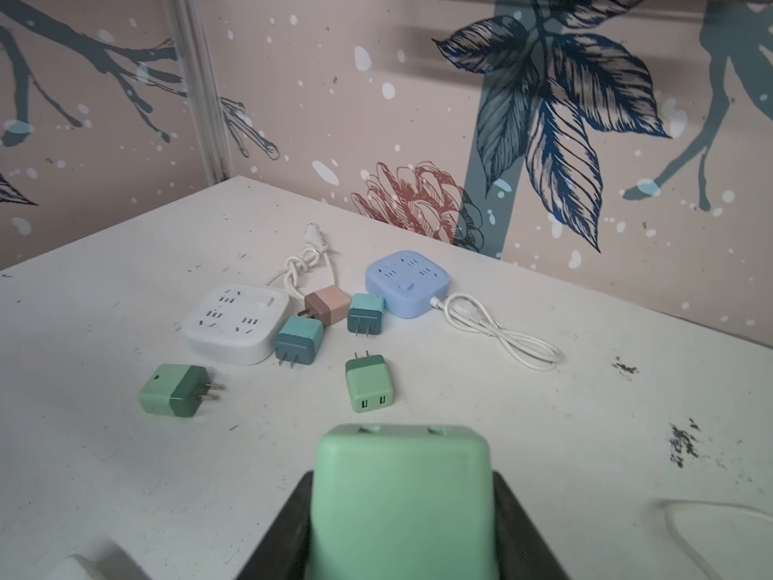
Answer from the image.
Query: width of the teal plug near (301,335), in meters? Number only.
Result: 0.05
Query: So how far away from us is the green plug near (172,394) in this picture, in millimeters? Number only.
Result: 318
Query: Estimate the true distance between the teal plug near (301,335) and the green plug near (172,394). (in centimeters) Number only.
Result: 13
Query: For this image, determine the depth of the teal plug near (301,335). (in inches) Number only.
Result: 15
